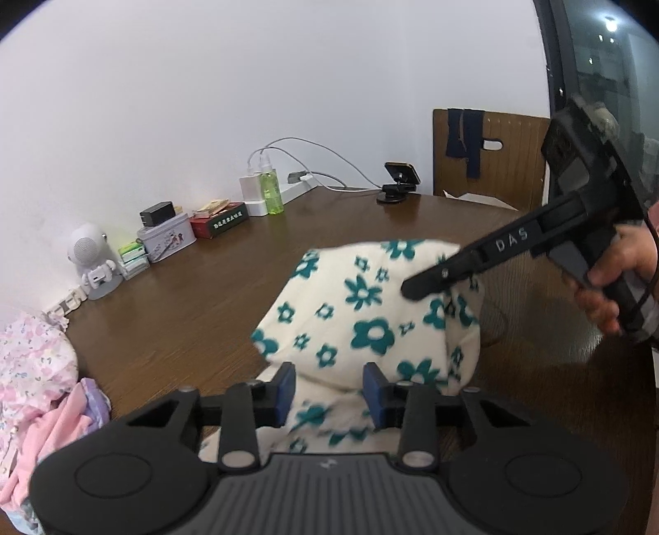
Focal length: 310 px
1. closest to cam between point (573, 451) and point (142, 225)?
Point (573, 451).
2. Of point (332, 204) and point (588, 354), which has the smaller depth?
Point (588, 354).
3. Let me know whether point (471, 59) is farther from the camera than 0.4 metres.
Yes.
4. Taking 1 metre as the threshold, is point (139, 236) beyond it from the camera?
No.
5. what is distance of point (131, 288) to the camera
Roughly is fine.
0.45 metres.
6. Work out how far point (142, 225) is from point (573, 451). Roughly is fine.
0.70 metres.
7. Between point (131, 288) and point (139, 236), how far is it? Roughly is fine.
0.13 metres.
